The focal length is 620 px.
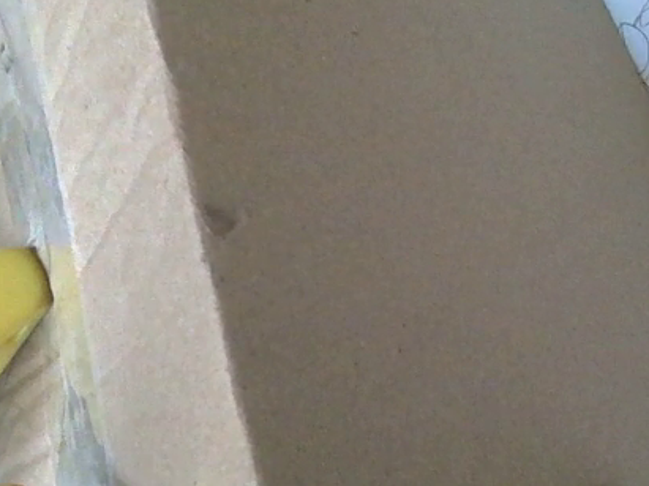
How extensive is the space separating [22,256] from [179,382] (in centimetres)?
8.4

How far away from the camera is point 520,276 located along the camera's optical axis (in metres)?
0.10

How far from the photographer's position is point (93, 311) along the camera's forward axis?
9.9 cm

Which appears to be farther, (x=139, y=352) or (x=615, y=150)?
(x=615, y=150)

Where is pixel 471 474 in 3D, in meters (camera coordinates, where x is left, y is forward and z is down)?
(-0.019, 0.078, 0.030)

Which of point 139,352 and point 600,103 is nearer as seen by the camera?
point 139,352

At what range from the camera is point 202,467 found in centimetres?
7.0

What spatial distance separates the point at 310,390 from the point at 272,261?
0.052 ft

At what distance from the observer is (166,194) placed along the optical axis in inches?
2.97

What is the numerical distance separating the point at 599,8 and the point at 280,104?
0.15 metres

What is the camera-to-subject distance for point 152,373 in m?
0.08

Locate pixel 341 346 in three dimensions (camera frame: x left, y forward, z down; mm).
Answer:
(-2, 74, 13)

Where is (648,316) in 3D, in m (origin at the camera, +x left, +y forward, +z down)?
(-0.068, 0.126, 0.015)

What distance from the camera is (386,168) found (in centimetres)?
9.3

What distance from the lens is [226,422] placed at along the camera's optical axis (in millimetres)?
66

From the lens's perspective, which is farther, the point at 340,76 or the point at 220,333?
the point at 340,76

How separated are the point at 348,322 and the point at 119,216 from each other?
37mm

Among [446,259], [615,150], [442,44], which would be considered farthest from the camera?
[615,150]

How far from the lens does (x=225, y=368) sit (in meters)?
0.07

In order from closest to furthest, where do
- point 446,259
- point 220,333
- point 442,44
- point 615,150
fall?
point 220,333 → point 446,259 → point 442,44 → point 615,150

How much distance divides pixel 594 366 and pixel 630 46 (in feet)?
0.43

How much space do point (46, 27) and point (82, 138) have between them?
0.085 feet

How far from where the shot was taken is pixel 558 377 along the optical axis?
3.86 inches
